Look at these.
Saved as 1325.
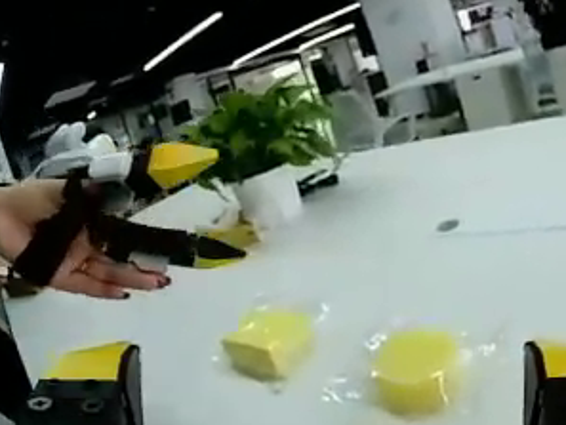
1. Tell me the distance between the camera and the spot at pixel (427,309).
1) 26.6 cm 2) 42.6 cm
2)
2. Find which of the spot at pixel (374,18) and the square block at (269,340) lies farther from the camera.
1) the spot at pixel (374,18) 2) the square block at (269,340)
1)
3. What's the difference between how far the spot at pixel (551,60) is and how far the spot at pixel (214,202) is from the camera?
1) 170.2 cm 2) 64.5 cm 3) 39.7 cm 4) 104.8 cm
2)
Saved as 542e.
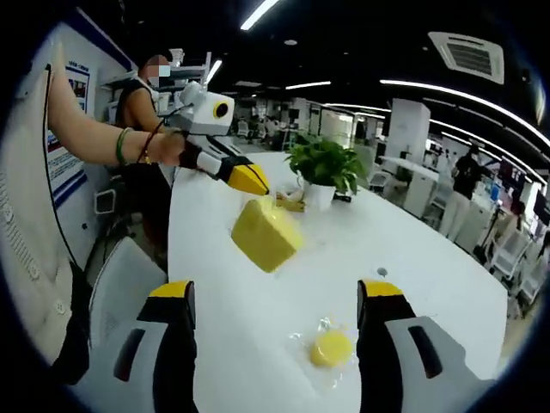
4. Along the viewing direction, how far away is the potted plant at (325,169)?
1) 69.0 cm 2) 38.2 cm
1)
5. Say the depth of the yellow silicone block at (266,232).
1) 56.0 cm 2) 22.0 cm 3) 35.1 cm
2)
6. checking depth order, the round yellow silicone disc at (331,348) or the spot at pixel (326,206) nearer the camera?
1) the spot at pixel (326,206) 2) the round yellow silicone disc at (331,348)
2)
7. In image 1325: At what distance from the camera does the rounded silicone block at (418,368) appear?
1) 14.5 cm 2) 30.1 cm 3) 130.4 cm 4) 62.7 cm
2)
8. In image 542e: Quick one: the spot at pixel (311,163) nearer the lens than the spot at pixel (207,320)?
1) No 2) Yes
1)
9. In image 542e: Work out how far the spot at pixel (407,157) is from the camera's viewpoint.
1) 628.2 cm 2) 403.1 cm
2)
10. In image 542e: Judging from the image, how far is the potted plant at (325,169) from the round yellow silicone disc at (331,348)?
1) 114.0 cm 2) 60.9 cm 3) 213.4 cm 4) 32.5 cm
2)
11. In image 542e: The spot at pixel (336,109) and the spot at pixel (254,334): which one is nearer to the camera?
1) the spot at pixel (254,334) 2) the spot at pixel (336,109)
1)
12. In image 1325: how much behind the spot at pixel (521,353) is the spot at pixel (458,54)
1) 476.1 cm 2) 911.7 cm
1)
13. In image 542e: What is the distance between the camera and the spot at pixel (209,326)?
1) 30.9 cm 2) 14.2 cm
1)
